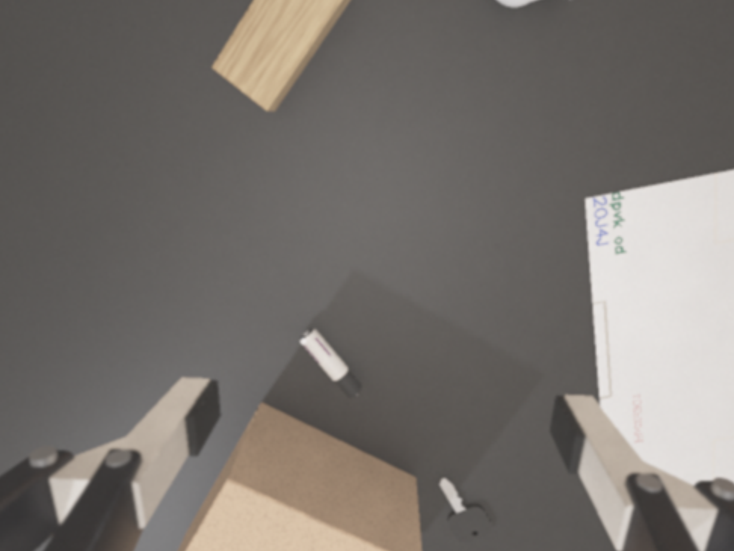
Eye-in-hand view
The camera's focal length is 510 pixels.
[request] I want the one farther from the camera, the block @ <284, 26> or the battery @ <331, 363>.
[reply] battery
[request] What is the direct line distance between the box @ <292, 547> and the key @ <465, 517>, in cm?
[reply] 12.2
[request] How far away from the viewer does the key @ <465, 517> sit, in cm?
[reply] 31.6
[request] So how far away from us is the box @ <292, 547> in this picture, in cm?
[reply] 24.6
[request] Need depth of the surface at <138, 181> from the camera. Give it in cm.
[reply] 26.4
[request] Estimate the real-world distance between the battery @ <331, 363> and the surface at <76, 107>. Give it in cm.
[reply] 17.8
[request] What's the distance to the surface at <632, 20> from the camera position, in cm?
[reply] 23.4
[request] is the camera less than 40 centimetres away from the surface at <117, 278>
(Y/N)
[reply] Y.
